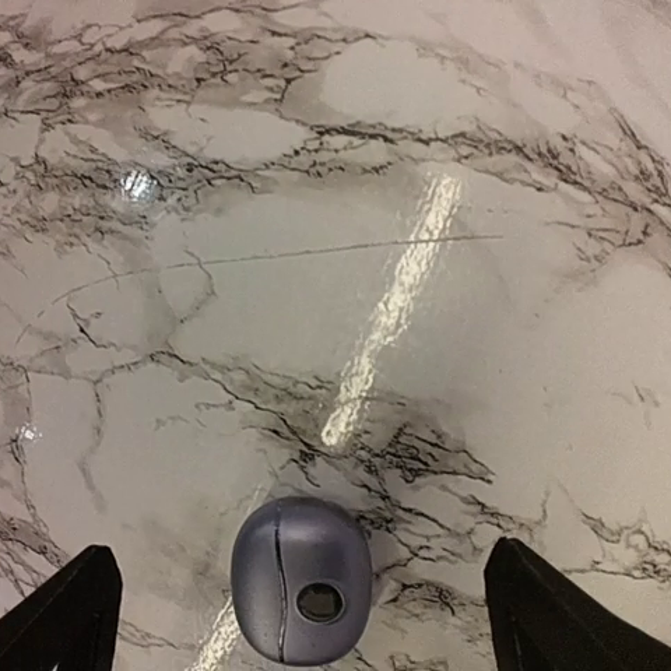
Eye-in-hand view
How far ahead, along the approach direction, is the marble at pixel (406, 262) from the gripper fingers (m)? 0.100 meters.
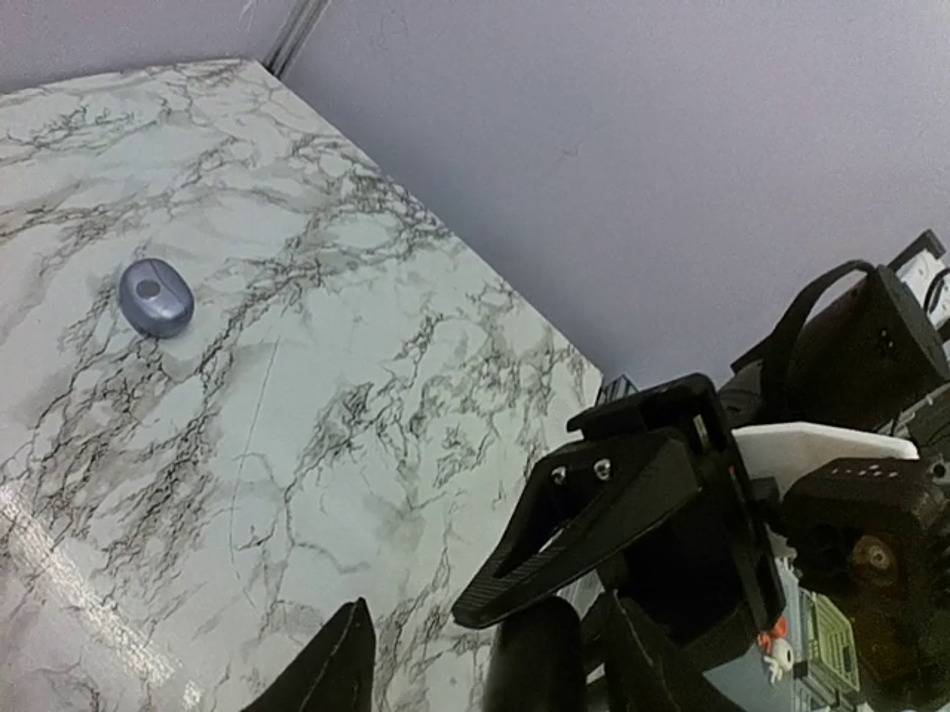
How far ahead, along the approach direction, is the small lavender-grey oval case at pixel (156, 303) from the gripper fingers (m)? 0.219 meters.
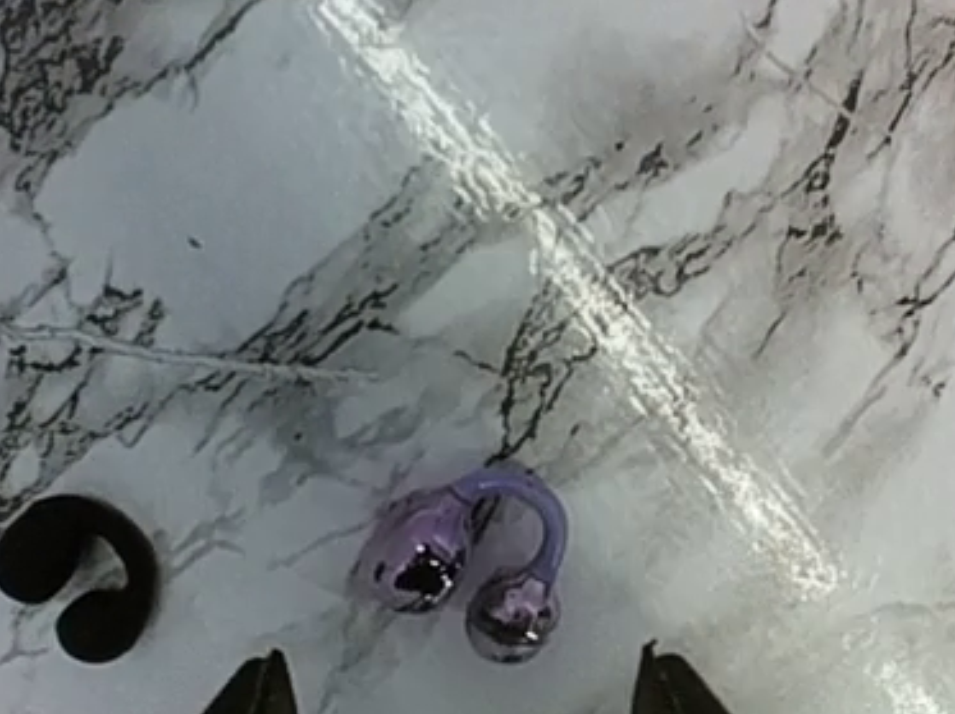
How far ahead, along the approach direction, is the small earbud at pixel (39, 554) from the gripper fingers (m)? 0.023 meters.
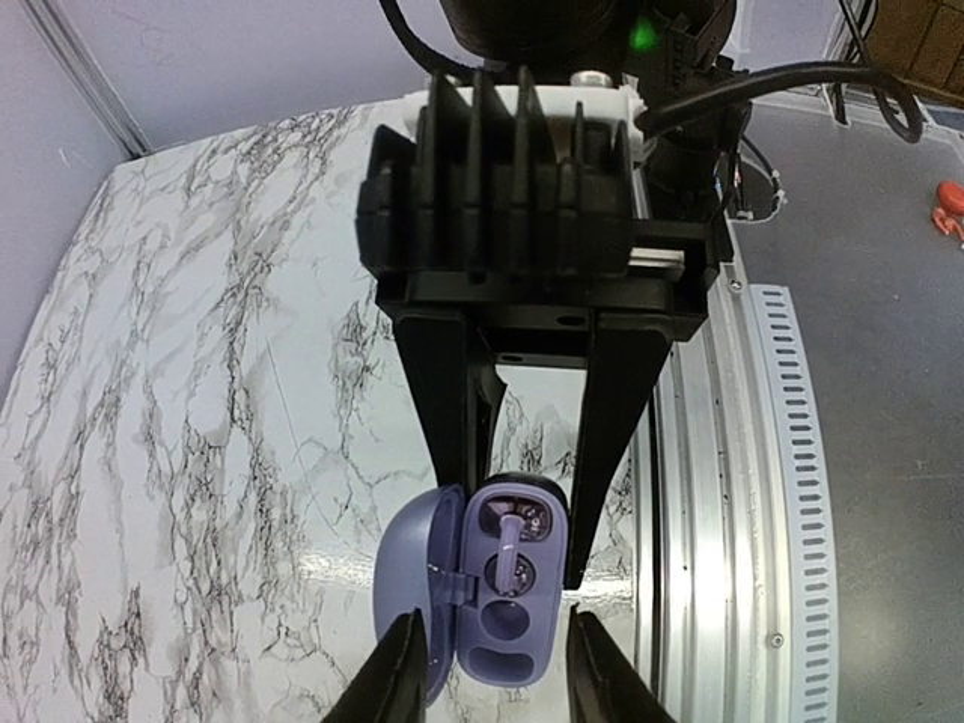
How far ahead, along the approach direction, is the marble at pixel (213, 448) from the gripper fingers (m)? 0.248 meters.
